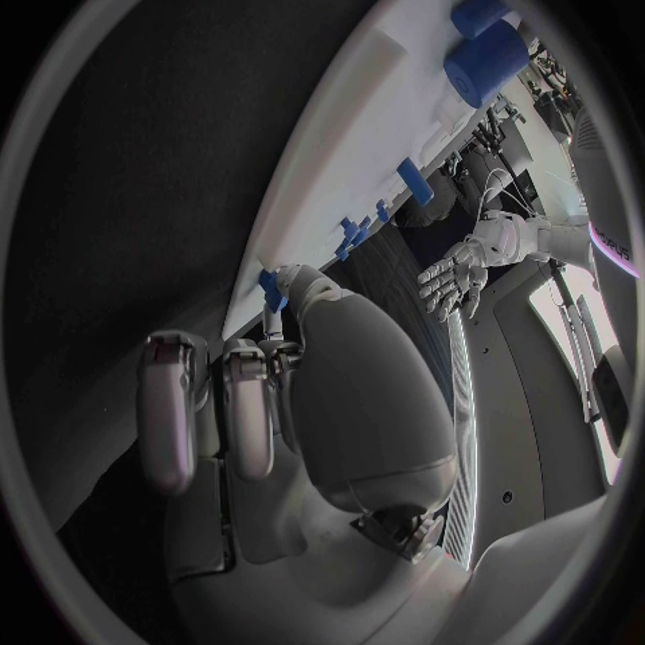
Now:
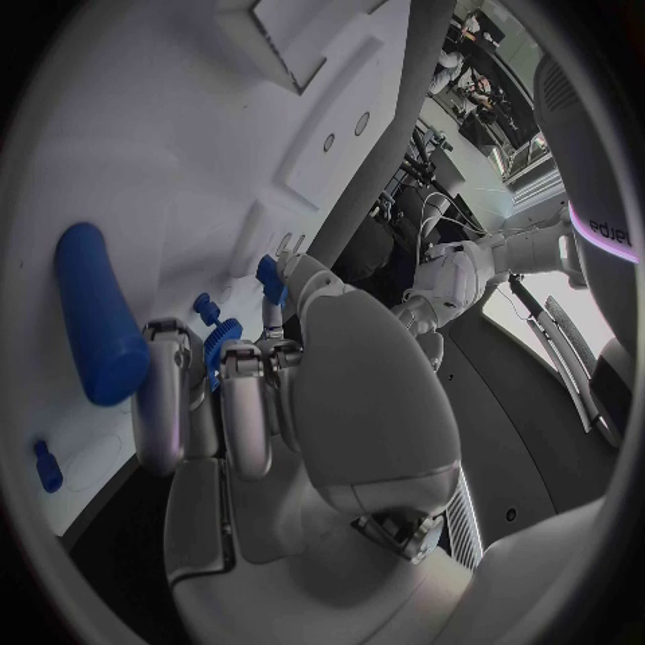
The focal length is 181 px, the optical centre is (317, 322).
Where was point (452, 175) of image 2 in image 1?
[520, 151]
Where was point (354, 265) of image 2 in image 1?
[414, 210]
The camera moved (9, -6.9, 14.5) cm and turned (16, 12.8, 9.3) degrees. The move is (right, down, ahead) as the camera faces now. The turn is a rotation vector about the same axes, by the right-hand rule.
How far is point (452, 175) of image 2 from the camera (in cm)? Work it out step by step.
Match in image 1: (520, 151)
Lens distortion: too large to triangulate
Depth ~ 102.0 cm
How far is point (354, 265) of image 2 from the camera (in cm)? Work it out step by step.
Match in image 1: (414, 210)
Lens distortion: too large to triangulate
Depth ~ 135.7 cm
